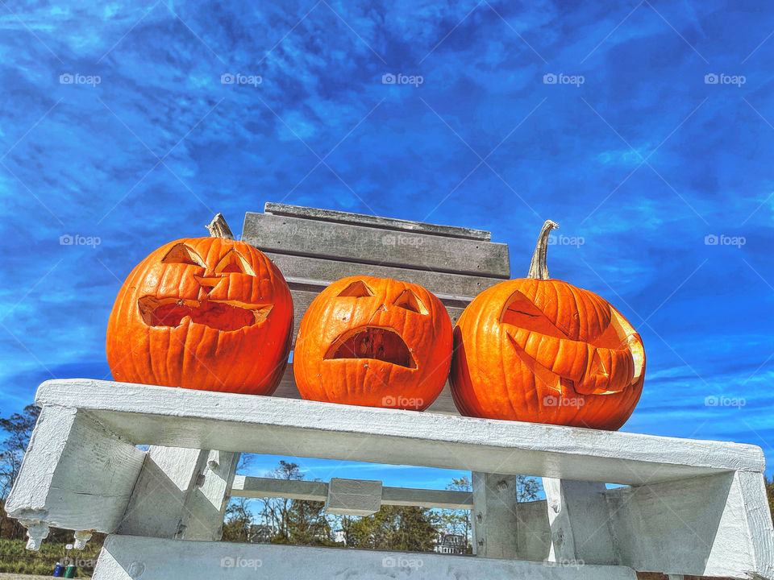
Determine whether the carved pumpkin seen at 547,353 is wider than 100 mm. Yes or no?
Yes

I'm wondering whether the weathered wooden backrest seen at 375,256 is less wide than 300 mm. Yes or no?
No

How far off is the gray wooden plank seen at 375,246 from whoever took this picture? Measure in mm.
1388 mm

